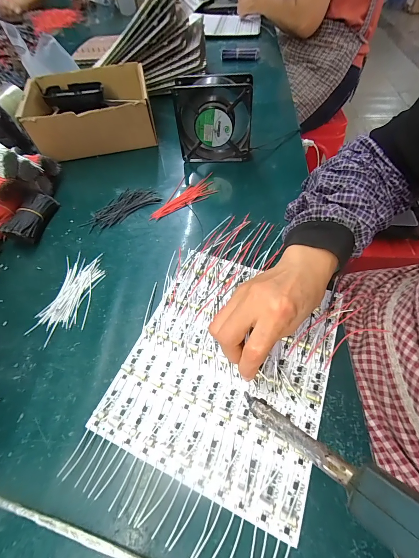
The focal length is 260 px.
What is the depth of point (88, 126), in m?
0.476
